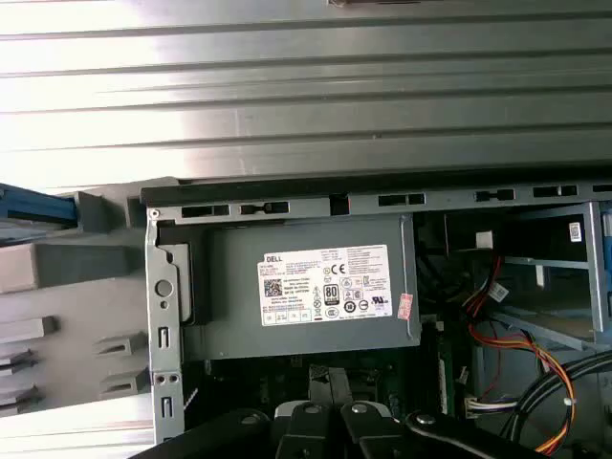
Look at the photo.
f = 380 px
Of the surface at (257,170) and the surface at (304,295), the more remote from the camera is the surface at (257,170).
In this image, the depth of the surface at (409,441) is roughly 0.092 meters.
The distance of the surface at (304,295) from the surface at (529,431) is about 0.308 meters.
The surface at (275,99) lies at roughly 0.385 meters from the camera.
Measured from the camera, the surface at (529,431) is 0.368 meters away.
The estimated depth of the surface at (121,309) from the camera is 0.370 meters.
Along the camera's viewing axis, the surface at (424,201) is 0.217 meters out.
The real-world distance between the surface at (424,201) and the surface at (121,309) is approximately 0.307 meters.
